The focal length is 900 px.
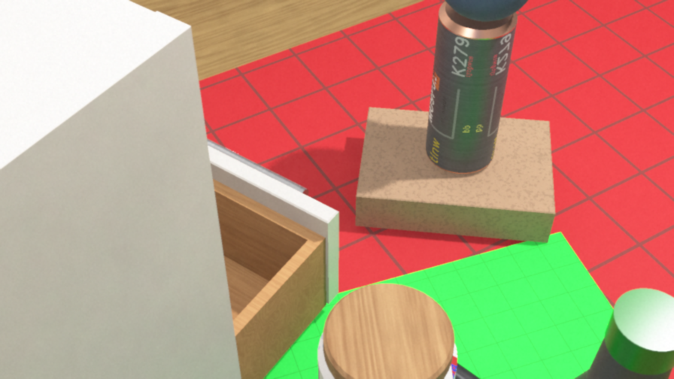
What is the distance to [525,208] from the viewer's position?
2.171ft

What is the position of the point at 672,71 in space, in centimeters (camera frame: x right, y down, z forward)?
(31.0, -10.9, 83.1)

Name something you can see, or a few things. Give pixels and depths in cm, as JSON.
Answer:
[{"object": "can", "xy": [467, 89], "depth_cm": 62.2}, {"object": "box", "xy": [454, 198], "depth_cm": 66.9}]

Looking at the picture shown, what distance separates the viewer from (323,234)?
57.2 centimetres

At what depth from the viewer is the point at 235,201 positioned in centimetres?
59.4

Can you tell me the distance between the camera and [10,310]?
301 millimetres

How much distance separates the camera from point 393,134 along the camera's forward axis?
2.354ft

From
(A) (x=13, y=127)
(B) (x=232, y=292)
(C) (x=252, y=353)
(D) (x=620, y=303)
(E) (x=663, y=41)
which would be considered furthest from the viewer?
(E) (x=663, y=41)

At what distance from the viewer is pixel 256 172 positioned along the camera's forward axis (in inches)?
23.26

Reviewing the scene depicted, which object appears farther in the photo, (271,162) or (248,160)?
(271,162)

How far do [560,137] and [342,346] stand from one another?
356mm

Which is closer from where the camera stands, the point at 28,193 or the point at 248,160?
the point at 28,193

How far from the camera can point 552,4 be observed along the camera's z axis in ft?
2.970

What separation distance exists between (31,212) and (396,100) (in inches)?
21.34

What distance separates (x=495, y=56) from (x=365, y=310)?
0.666ft

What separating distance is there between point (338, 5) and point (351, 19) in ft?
0.225

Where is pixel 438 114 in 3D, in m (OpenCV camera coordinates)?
(0.073, -0.054, 0.653)

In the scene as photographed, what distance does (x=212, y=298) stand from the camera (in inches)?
16.52
